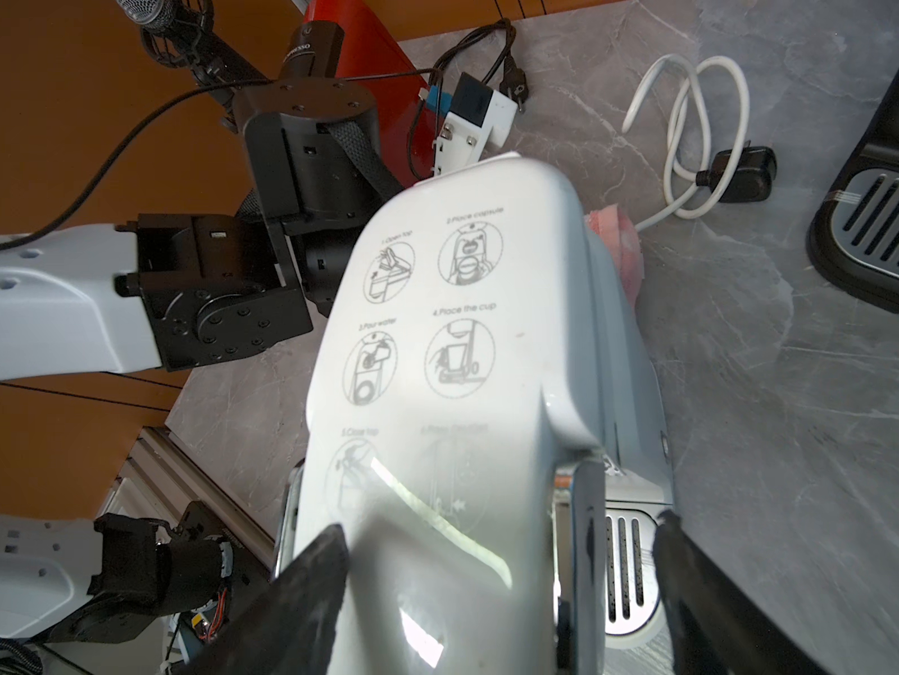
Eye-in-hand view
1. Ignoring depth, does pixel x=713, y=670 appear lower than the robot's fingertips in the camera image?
Yes.
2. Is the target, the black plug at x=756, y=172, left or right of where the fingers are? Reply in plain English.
Relative to the end effector, the black plug at x=756, y=172 falls on the right.
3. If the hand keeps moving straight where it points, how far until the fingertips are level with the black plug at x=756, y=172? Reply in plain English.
The fingertips would come level with the black plug at x=756, y=172 after a forward move of 10.4 in.
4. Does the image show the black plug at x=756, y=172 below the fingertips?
No.
